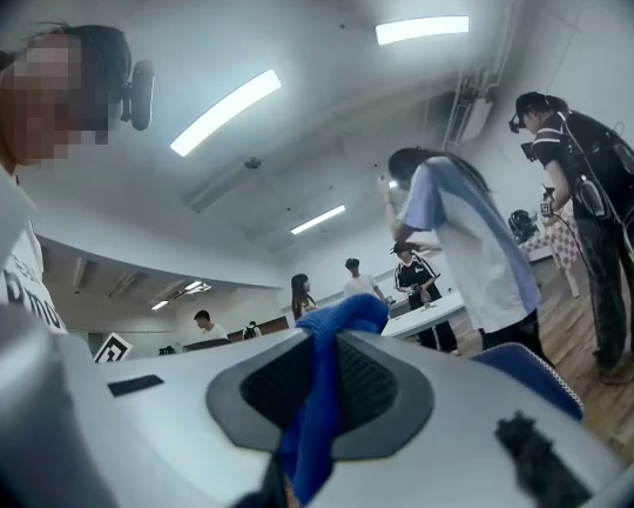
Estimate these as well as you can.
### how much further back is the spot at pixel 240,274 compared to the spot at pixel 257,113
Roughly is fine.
5 ft

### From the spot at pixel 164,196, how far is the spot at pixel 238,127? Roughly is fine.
5 ft

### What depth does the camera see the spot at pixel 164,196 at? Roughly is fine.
7 ft

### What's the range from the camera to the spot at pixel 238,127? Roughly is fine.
7 ft

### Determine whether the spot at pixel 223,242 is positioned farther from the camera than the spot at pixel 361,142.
yes

